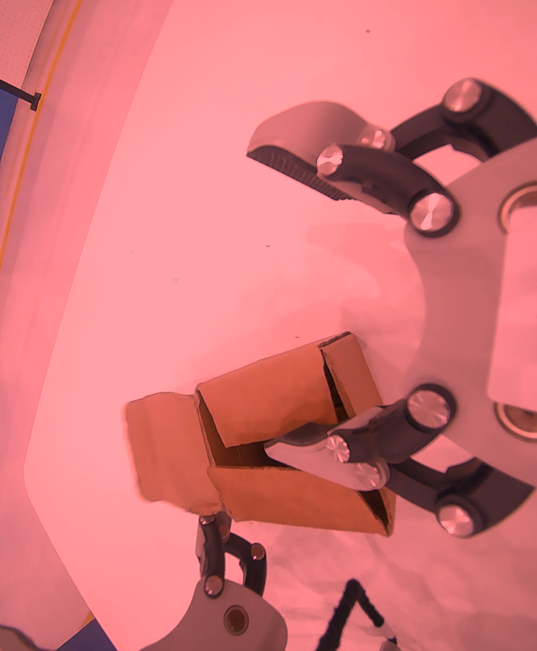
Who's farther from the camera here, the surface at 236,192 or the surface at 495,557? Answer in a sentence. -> Seen from the camera, of the surface at 236,192 and the surface at 495,557 the further one is the surface at 236,192.
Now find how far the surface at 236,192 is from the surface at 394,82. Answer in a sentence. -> The distance of the surface at 394,82 from the surface at 236,192 is about 134 millimetres.
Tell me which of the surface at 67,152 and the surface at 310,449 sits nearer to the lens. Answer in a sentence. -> Of the surface at 67,152 and the surface at 310,449, the lower depth value goes to the surface at 310,449.
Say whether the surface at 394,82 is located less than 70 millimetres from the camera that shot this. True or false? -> False.
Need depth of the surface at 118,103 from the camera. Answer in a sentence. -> The distance between the lens and the surface at 118,103 is 1292 millimetres.
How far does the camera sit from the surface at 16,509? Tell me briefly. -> The surface at 16,509 sits 2027 millimetres from the camera.
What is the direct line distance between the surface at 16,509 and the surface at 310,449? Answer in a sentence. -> The vector from the surface at 16,509 to the surface at 310,449 has a length of 3299 millimetres.
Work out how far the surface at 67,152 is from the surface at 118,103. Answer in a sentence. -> Between the surface at 67,152 and the surface at 118,103, the distance is 538 millimetres.
